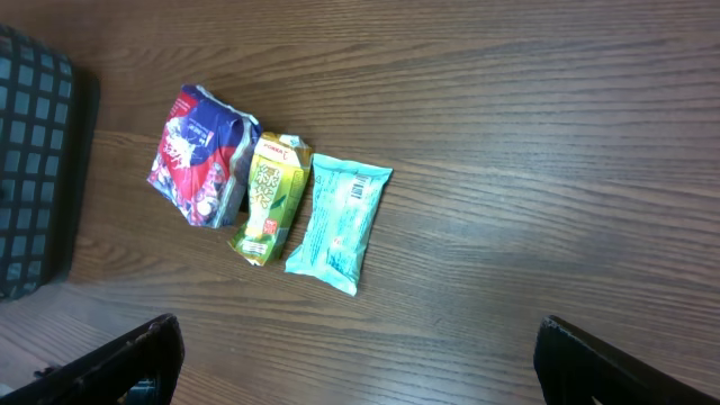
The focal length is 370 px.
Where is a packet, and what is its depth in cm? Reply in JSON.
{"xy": [326, 259], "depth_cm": 37.1}
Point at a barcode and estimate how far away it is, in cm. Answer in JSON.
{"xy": [361, 179], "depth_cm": 36.6}
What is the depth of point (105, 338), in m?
0.52
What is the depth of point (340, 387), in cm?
37.8
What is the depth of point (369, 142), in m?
0.38
